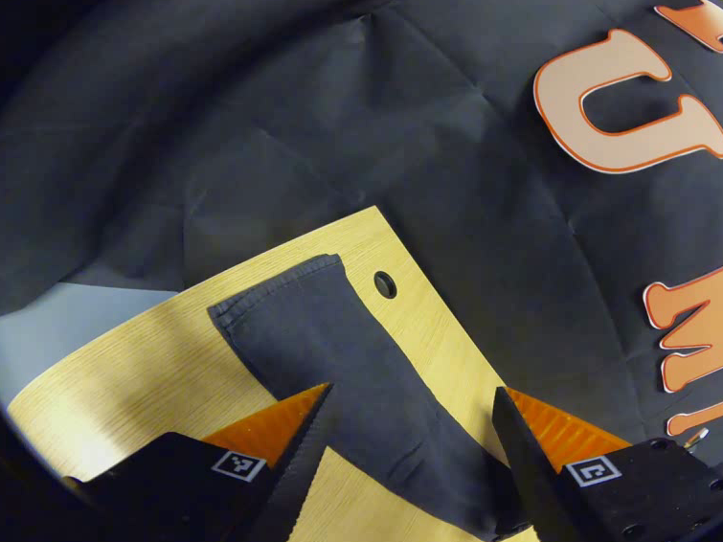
Could you work out the distance between pixel x=677, y=203 and pixel x=530, y=72 (millimeters)? Number only.
362

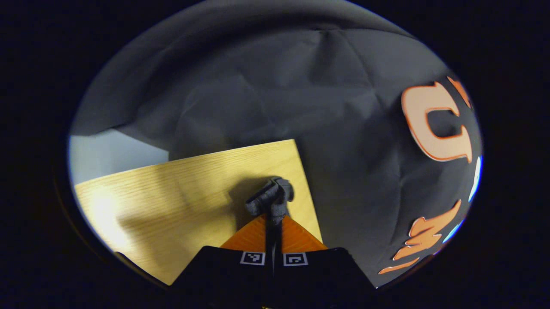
Could you work out the distance between pixel x=293, y=207 and the wooden table at pixel x=180, y=189 (millimeters)? Number only.
305

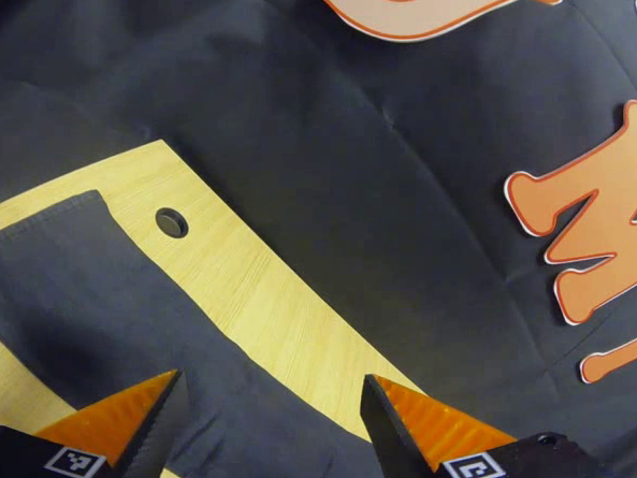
Could you work out the distance between pixel x=347, y=455 and the hemmed cuff at pixel x=19, y=226 (millimeters)? Number only.
575

